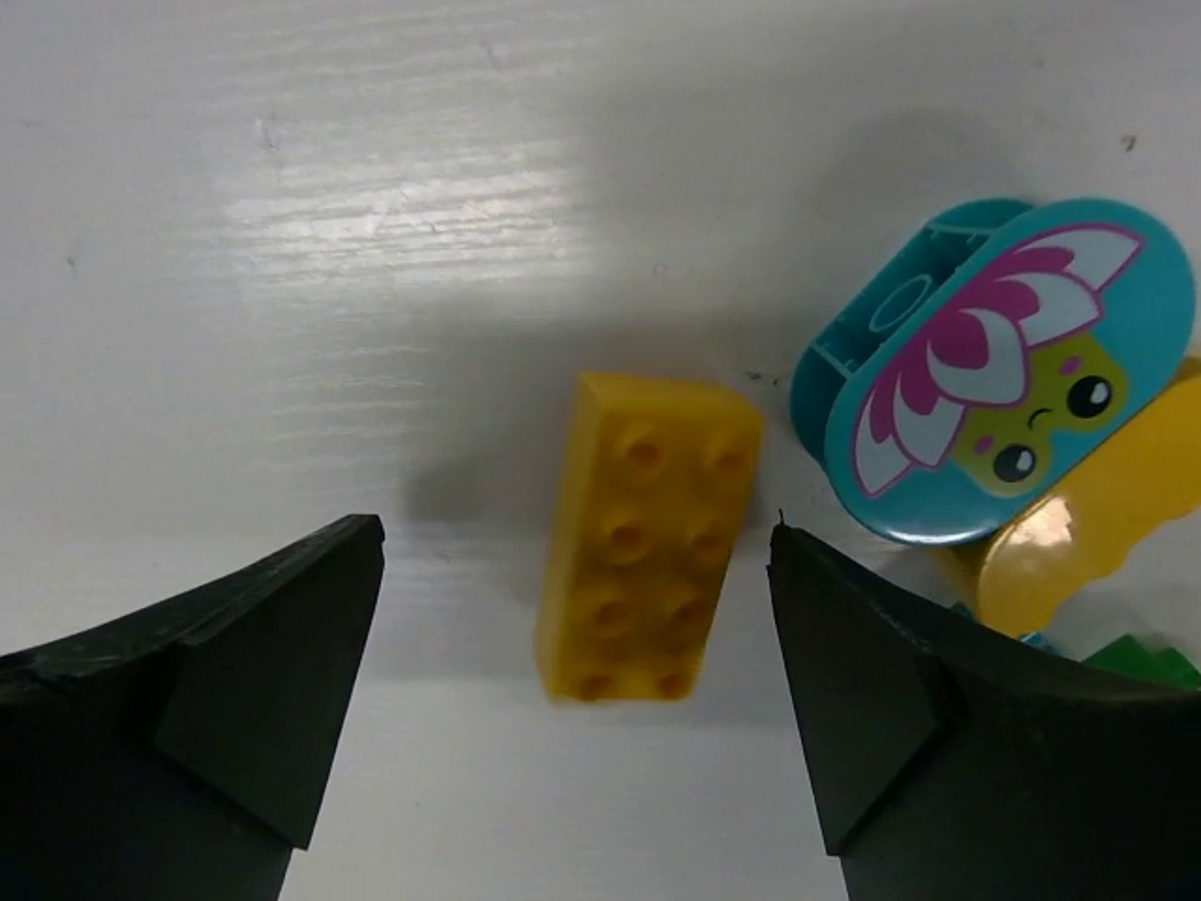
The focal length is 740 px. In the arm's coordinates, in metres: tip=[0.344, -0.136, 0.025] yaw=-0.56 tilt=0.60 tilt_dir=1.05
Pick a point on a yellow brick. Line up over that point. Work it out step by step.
Yellow brick: at (652, 537)
Spot straight below the gripper: (570, 539)
Gap right in the picture ≈ 0.015 m
Gap up in the picture ≈ 0.006 m
Picture right, in the arm's axes = (cos(yaw), sin(yaw)) = (cos(-0.56), sin(-0.56)) = (0.847, -0.531)
Picture up, in the arm's axes = (-sin(yaw), cos(yaw)) = (0.531, 0.847)
Move = gap right × picture right + gap up × picture up = 0.015 × (0.847, -0.531) + 0.006 × (0.531, 0.847) = (0.016, -0.003) m
Goal = tip + move = (0.344, -0.136) + (0.016, -0.003) = (0.360, -0.139) m
Distance to move = √(0.016² + (-0.003)²) = 0.016 m
Lined up to begin with (within 0.02 m)? 0.016 < 0.02, so yes
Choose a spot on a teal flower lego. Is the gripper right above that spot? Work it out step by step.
Teal flower lego: at (1004, 366)
Spot straight below the gripper: (570, 539)
Gap right in the picture ≈ 0.070 m
Gap up in the picture ≈ 0.039 m
Picture right, in the arm's axes = (cos(yaw), sin(yaw)) = (cos(-0.56), sin(-0.56)) = (0.847, -0.531)
Picture up, in the arm's axes = (-sin(yaw), cos(yaw)) = (0.531, 0.847)
Move = gap right × picture right + gap up × picture up = 0.070 × (0.847, -0.531) + 0.039 × (0.531, 0.847) = (0.080, -0.004) m
Goal = tip + move = (0.344, -0.136) + (0.080, -0.004) = (0.424, -0.140) m
Distance to move = √(0.080² + (-0.004)²) = 0.080 m
Lined up (within 0.02 m)? 0.080 ≥ 0.02, so no
